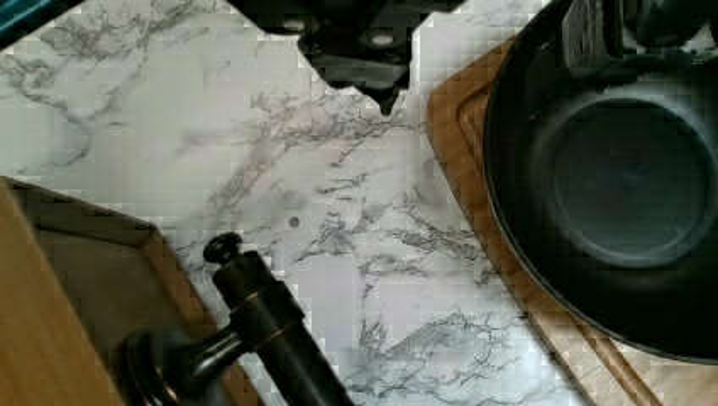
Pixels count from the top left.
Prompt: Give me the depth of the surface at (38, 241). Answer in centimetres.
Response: Approx. 17.9 cm

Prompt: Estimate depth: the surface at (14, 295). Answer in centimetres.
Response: Approx. 17.4 cm

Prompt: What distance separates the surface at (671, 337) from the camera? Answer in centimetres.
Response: Approx. 21.5 cm

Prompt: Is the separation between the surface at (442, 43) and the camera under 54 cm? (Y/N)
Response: Y

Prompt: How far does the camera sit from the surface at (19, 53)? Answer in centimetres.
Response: Approx. 34.5 cm

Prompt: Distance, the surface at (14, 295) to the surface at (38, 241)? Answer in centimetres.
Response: Approx. 1.9 cm

